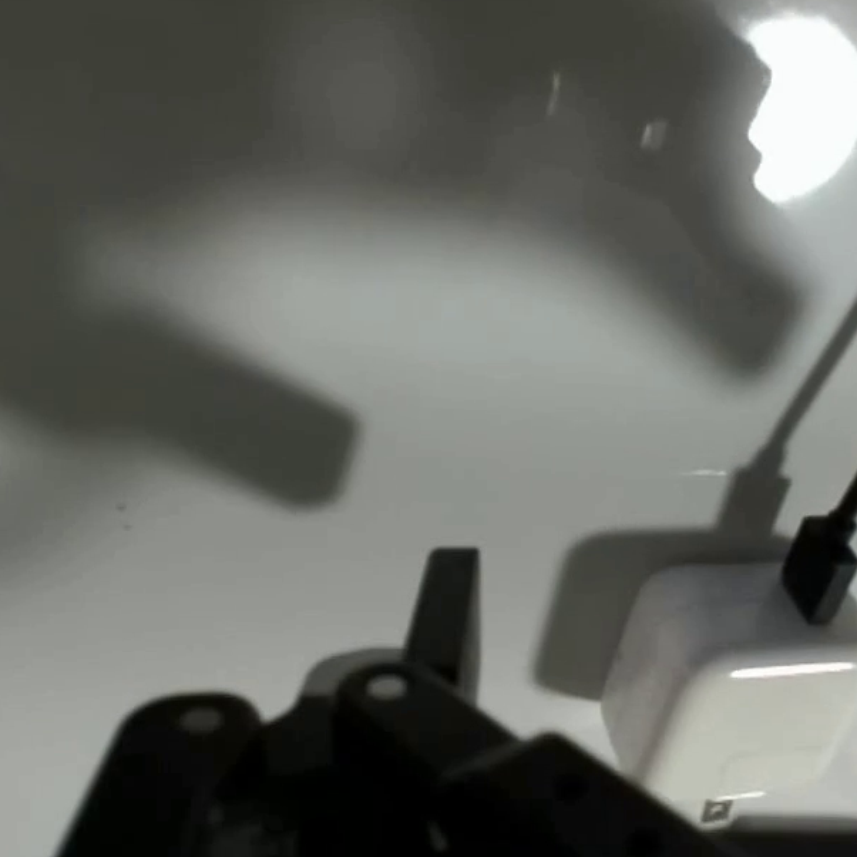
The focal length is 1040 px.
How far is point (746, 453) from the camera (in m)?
0.20
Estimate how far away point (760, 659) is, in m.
0.20
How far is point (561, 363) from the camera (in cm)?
17.4
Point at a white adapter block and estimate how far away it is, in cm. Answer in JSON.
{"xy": [739, 684], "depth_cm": 19.7}
